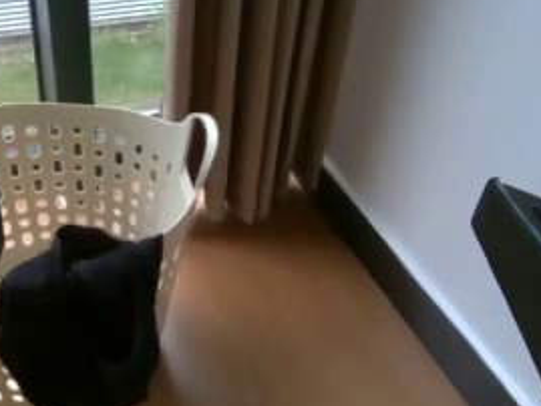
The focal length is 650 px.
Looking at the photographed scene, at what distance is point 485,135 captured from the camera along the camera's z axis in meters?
0.934

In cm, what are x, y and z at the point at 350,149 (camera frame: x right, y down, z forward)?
(14.4, -9.7, 123.1)

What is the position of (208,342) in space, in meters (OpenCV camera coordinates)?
(-0.100, 0.224, 1.034)

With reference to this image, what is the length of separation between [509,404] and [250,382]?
0.364m

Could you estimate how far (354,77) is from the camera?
117.7 centimetres

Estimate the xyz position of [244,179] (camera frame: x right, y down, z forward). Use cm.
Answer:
(-4.9, -4.1, 117.7)

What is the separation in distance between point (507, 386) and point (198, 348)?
451 mm

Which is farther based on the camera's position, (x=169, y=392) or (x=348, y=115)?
(x=348, y=115)

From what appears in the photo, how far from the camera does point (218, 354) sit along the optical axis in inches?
40.03

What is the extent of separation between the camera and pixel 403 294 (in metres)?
1.139

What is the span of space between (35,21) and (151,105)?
29.5 centimetres

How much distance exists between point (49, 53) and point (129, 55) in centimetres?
21.0

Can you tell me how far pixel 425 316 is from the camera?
1092 millimetres

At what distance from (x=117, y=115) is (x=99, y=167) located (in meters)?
0.097

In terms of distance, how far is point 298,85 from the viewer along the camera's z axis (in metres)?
1.145

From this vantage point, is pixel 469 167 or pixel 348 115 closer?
pixel 469 167

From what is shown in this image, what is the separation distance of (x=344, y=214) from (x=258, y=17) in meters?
0.435

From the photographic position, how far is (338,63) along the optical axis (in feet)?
3.804

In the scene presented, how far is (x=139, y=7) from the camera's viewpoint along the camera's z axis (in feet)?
3.957

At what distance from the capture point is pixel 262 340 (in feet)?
3.456

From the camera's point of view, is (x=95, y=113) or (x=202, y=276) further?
(x=202, y=276)
